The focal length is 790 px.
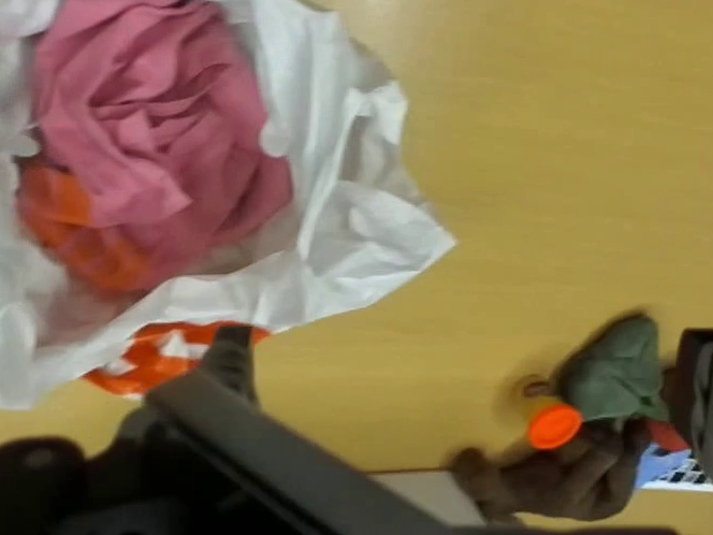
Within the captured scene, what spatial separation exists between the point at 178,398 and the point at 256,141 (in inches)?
16.44

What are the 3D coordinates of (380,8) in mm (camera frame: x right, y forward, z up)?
(16, 522, 173)

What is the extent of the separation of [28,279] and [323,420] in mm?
355

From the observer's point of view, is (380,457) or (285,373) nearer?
(285,373)

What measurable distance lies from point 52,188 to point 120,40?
0.348 ft

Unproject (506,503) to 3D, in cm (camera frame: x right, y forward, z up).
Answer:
(15.2, 82.2, -24.1)

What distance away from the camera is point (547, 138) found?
0.62 metres

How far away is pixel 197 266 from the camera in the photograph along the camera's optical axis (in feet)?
1.76

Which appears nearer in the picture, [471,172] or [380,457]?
[471,172]

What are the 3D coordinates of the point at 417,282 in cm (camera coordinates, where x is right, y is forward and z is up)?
(5.1, 67.6, -1.2)

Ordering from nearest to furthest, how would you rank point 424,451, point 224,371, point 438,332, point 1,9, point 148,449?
point 148,449
point 224,371
point 1,9
point 438,332
point 424,451

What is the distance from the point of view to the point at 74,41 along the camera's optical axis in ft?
1.44

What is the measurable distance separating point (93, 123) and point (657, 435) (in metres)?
0.63

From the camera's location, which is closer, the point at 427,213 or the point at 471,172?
the point at 427,213

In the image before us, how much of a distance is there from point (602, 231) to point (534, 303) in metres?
0.09

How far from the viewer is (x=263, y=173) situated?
1.762ft

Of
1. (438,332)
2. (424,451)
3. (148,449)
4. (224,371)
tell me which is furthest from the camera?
(424,451)

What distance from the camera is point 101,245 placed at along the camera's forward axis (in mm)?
506

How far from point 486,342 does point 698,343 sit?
0.59m

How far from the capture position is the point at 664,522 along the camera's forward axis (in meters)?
1.04

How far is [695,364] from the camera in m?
0.16

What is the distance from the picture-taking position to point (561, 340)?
771mm

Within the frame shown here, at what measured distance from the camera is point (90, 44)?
1.444ft
